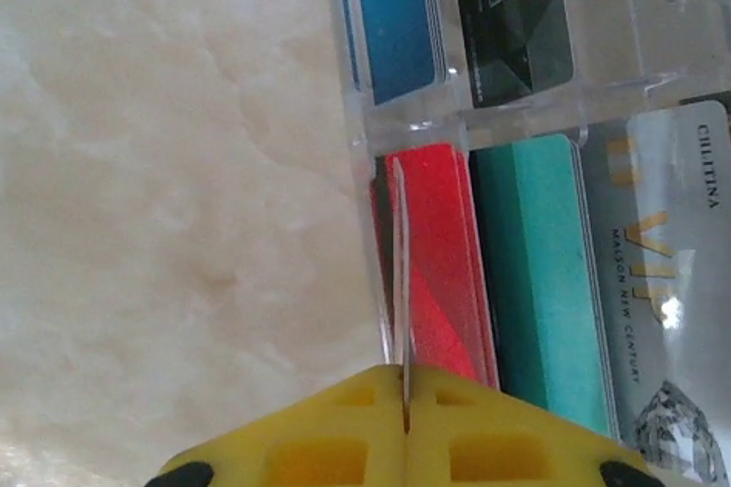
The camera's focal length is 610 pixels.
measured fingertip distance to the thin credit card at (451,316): 3 inches
